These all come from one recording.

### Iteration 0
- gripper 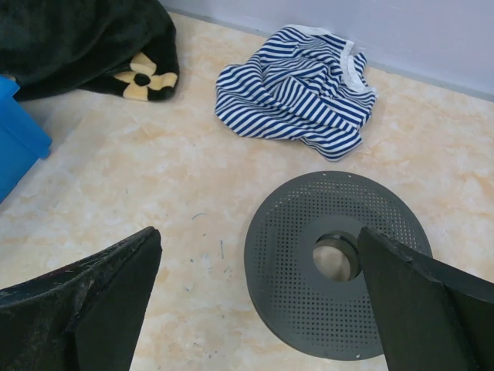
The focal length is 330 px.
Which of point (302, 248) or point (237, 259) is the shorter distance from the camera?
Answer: Point (302, 248).

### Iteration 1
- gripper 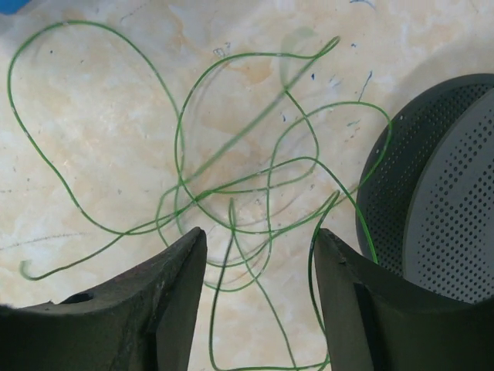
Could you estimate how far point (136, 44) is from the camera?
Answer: Approximately 20.8 cm.
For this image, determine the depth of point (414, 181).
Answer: Approximately 25.2 cm.
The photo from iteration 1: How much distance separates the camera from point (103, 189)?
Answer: Approximately 22.4 cm.

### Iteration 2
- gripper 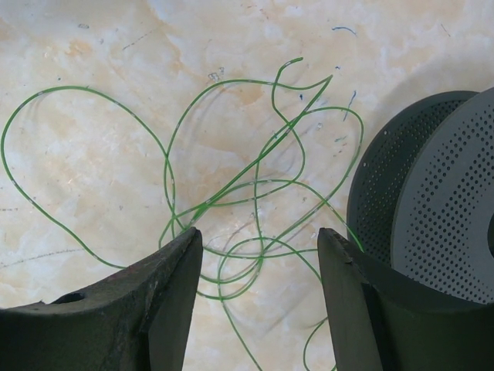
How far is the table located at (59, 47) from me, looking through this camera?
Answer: Approximately 21.8 cm.
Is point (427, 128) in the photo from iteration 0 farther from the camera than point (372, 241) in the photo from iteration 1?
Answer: Yep.
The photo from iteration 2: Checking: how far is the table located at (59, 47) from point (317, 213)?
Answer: Approximately 20.9 cm.
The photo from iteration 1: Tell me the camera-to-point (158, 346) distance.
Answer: Approximately 8.0 cm.
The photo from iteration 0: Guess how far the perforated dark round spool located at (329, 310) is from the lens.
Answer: Approximately 32.0 cm.
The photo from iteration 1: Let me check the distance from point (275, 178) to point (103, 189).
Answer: Approximately 11.5 cm.
